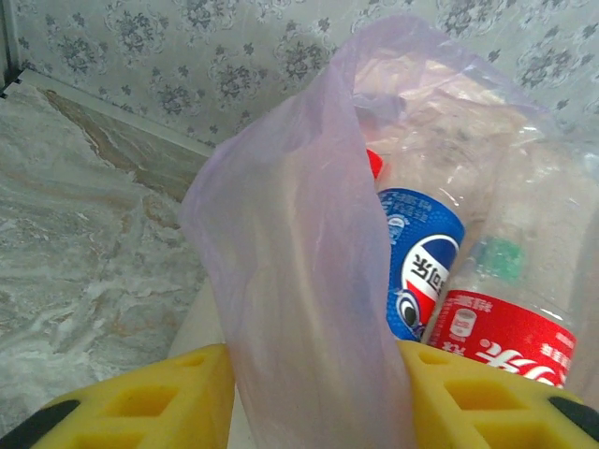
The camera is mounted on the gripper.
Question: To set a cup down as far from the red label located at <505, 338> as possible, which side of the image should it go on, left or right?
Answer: left

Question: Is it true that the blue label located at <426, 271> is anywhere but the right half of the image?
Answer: no

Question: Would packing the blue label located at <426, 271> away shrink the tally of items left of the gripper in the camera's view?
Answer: no

